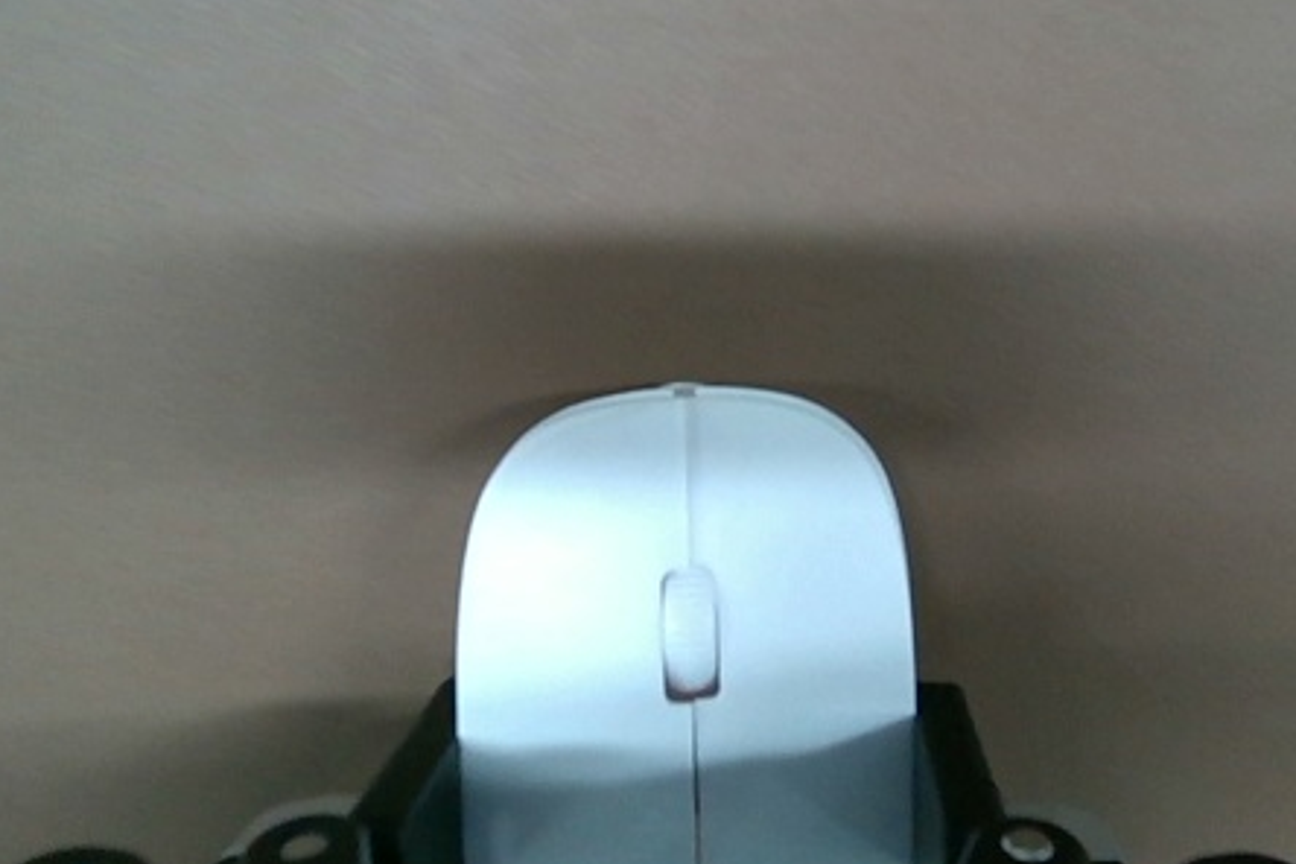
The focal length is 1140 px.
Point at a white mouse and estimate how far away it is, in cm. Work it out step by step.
Position in the image: (684, 658)
Opposite edges: (459, 693), (912, 693)
Span in the image = 912 - 459 = 453 px
Real span ≈ 5.5 cm
Depth = focal length × real span / span in the image = 1140 × 5.5 / 453 = 13.8 cm
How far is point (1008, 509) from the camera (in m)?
0.160
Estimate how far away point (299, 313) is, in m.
0.144
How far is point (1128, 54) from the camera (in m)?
0.152
